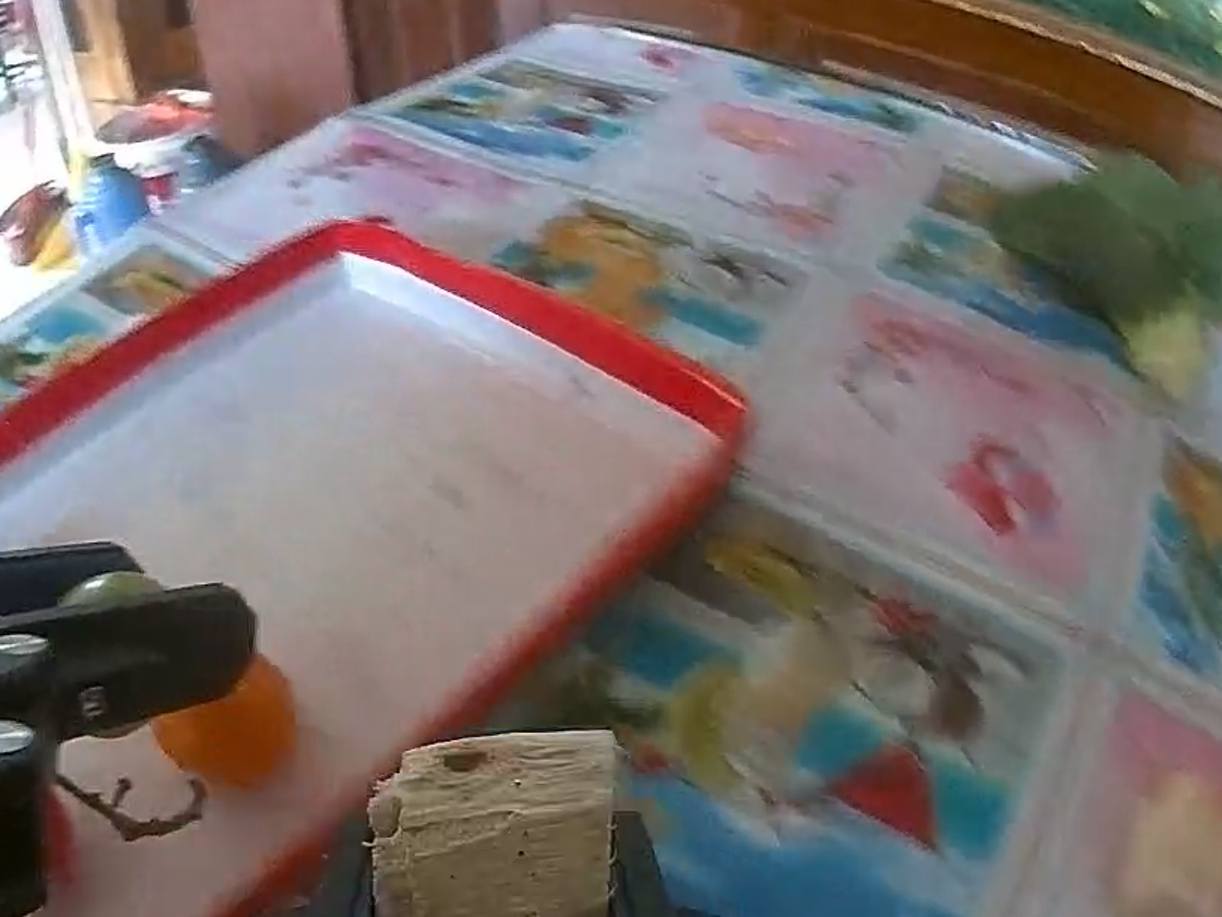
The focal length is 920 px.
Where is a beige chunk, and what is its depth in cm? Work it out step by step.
Location: (490, 832)
Edges: (373, 878), (609, 863)
Span in the image = √((609 - 373)² + (878 - 863)²) = 236 px
Real span ≈ 2.7 cm
Distance = focal length · real span / span in the image = 920 · 2.7 / 236 = 10.5 cm
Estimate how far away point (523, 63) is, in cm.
52.6
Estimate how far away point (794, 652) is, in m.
0.24
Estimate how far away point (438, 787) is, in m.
0.10
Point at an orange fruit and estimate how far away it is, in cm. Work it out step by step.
Location: (232, 737)
Edges: (180, 767), (293, 696)
Span in the image = √((293 - 180)² + (767 - 696)²) = 133 px
Real span ≈ 3.1 cm
Distance = focal length · real span / span in the image = 920 · 3.1 / 133 = 21.4 cm
